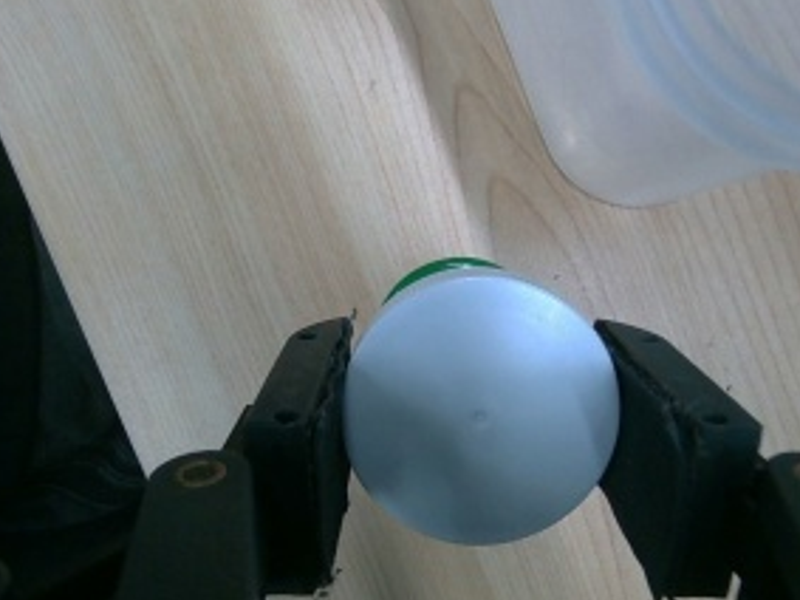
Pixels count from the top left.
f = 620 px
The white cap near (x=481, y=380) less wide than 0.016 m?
No.
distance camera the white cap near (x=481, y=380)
Roughly 0.084 m.
